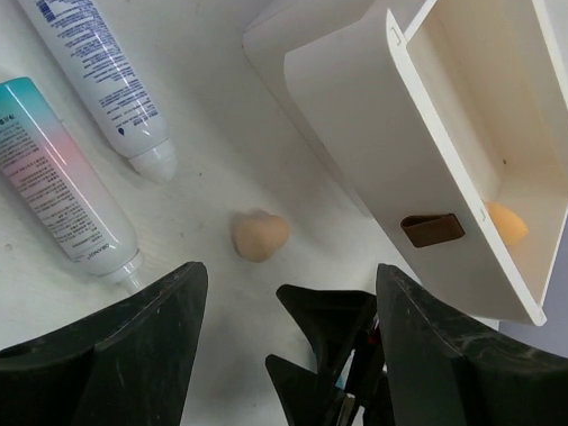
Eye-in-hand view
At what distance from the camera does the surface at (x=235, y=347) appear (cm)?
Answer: I'd say 40.2 cm.
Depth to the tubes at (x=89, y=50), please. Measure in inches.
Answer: Roughly 11.6 in from the viewpoint.
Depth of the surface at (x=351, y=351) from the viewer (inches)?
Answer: About 11.5 in from the camera.
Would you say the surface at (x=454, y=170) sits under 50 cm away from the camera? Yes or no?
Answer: yes
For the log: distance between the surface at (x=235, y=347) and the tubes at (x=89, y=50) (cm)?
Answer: The distance is about 26.7 cm.
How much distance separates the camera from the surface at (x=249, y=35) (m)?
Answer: About 0.428 m.
